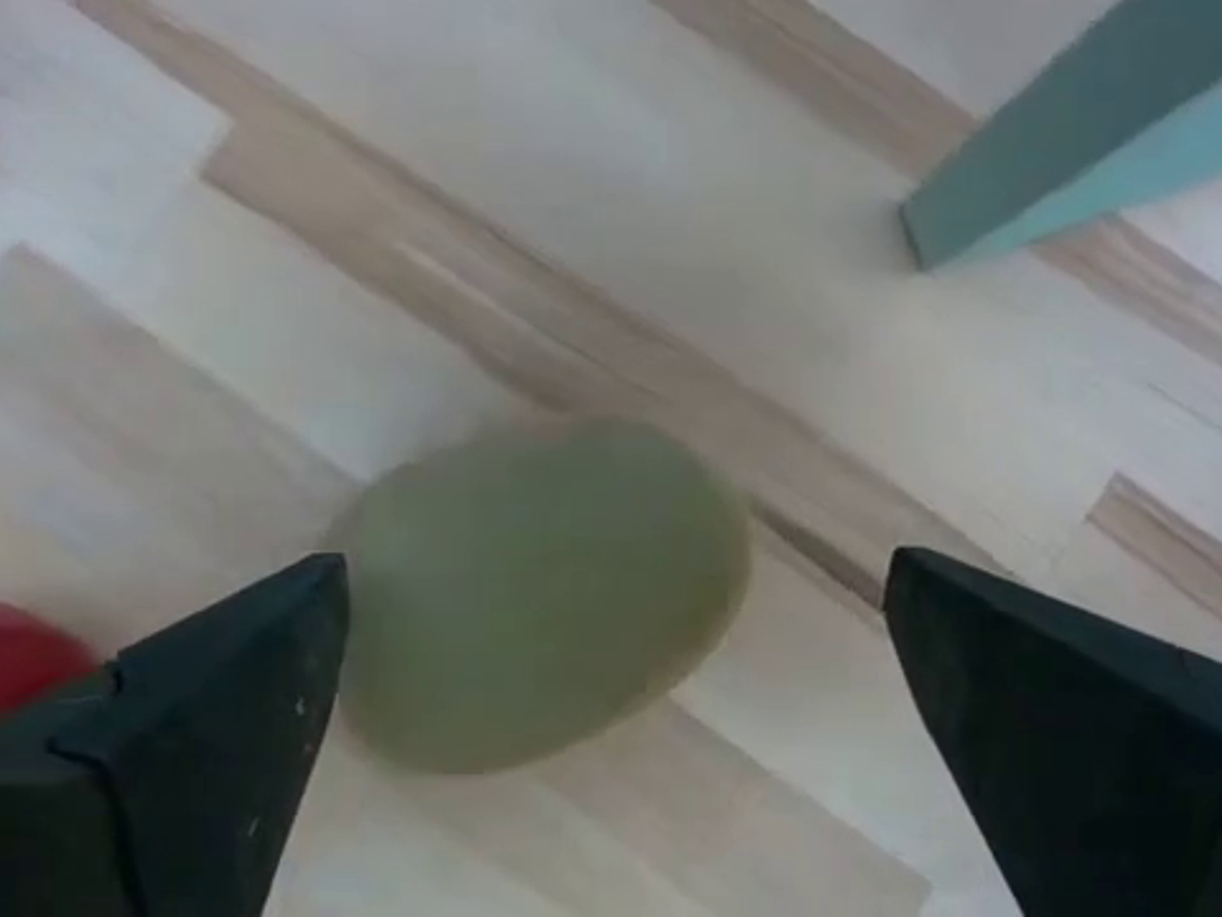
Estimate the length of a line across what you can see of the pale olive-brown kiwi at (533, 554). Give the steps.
Actual size ~ 5.1 cm
Edge pixels: (513, 430), (566, 744)
Size in pixels = sqrt((566 - 513)**2 + (744 - 430)**2) = 318 px
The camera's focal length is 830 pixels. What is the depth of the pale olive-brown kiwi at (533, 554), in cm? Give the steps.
Distance from the camera = focal length * actual size / size in pixels = 830 * 5.1 / 318 = 13.3 cm
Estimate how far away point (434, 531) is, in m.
0.13
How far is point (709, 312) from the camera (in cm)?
16.3
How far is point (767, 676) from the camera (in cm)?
15.9
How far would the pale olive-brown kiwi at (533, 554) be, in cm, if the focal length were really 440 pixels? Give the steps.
Distance from the camera = focal length * actual size / size in pixels = 440 * 5.1 / 318 = 7.1 cm
